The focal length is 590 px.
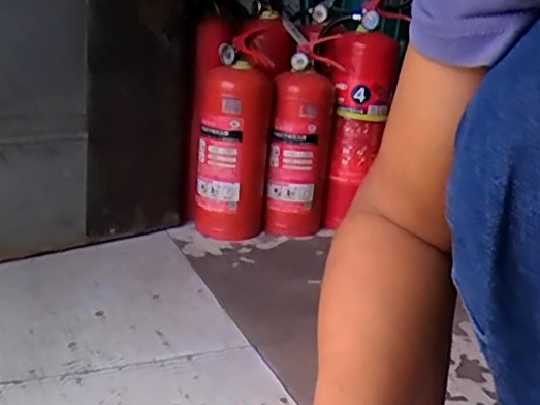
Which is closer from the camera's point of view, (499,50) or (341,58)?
(499,50)

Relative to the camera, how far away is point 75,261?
95.8 centimetres

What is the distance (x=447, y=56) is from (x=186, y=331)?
1.974 ft

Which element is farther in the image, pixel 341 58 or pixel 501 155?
pixel 341 58

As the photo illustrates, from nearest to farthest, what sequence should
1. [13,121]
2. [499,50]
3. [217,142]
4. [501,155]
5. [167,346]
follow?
[501,155] < [499,50] < [167,346] < [13,121] < [217,142]

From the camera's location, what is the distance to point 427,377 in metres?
0.303

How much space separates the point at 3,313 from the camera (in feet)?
2.568

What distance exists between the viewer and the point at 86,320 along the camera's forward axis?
78.7 cm

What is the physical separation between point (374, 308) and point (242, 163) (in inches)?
30.38

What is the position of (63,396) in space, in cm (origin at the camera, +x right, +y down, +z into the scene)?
(-22.0, 20.6, 62.9)

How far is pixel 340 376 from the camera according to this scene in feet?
0.926

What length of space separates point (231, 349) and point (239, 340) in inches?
1.04

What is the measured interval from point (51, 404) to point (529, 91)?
0.574 m

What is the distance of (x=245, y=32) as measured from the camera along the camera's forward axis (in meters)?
1.087

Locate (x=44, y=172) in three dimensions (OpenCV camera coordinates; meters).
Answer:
(-0.348, -0.047, 0.911)

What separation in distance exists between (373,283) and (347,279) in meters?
0.016

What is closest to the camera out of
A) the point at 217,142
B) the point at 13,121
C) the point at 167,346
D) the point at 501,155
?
the point at 501,155

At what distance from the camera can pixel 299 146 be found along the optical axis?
1.115 meters

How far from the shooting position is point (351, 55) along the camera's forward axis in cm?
113.0

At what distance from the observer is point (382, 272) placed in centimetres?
33.6

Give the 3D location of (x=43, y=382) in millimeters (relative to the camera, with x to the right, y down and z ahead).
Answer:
(-250, 199, 651)

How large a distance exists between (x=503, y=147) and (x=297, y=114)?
87.3cm

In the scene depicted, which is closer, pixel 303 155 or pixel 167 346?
pixel 167 346
